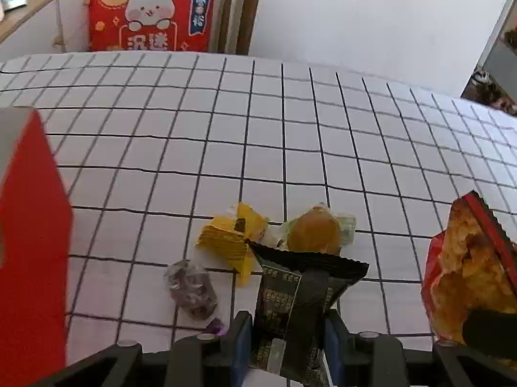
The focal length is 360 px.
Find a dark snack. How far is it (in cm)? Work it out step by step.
Position in the image: (299, 287)
Endpoints: (277, 374), (309, 252)
Size in pixels = √((309 − 277)² + (374 − 252)²) = 126 px
True size ≈ 5.3 cm
Distance from the camera = focal length × true size ÷ size in pixels = 360 × 5.3 ÷ 126 = 15.1 cm
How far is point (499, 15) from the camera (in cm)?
91.5
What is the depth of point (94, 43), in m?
0.77
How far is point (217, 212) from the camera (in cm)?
29.1
